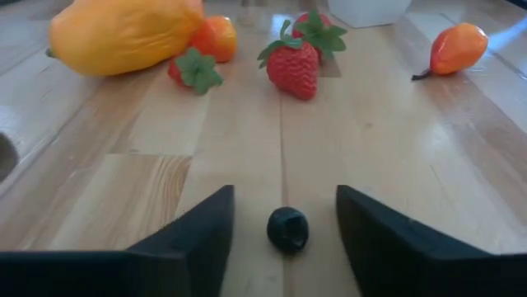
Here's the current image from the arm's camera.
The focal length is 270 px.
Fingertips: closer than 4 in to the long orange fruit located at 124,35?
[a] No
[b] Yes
[a] No
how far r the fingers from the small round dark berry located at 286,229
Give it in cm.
1.6 cm
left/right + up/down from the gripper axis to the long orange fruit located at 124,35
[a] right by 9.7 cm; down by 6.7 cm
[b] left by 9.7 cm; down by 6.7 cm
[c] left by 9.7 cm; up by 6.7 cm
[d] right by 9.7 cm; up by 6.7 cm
[c] left by 9.7 cm; up by 6.7 cm
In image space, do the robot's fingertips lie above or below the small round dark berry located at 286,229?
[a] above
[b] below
[a] above
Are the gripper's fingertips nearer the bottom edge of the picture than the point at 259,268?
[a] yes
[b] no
[b] no
